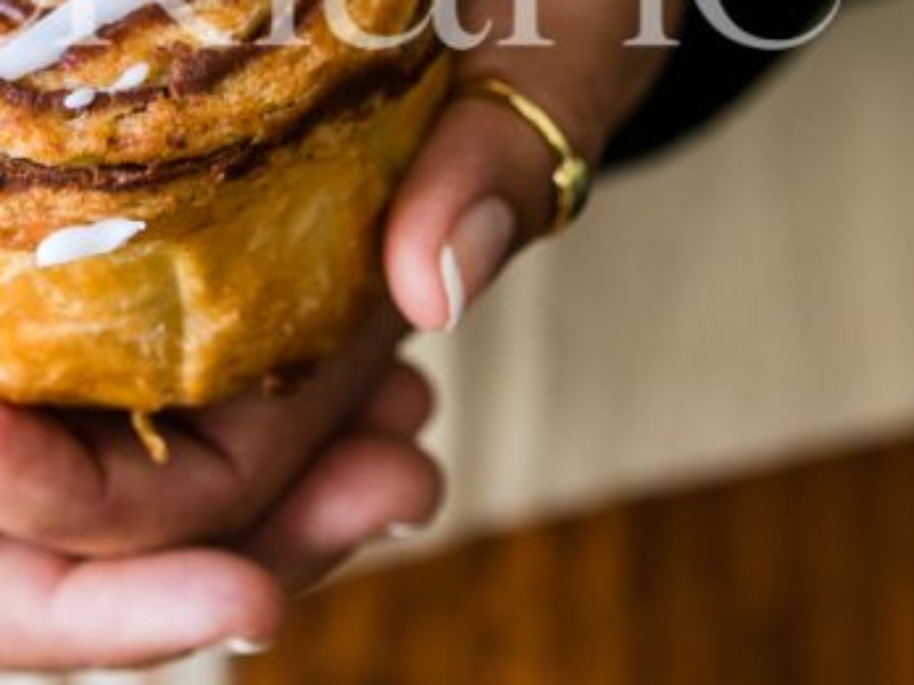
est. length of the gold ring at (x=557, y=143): 2.1 centimeters
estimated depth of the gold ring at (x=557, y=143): 44.5 centimeters
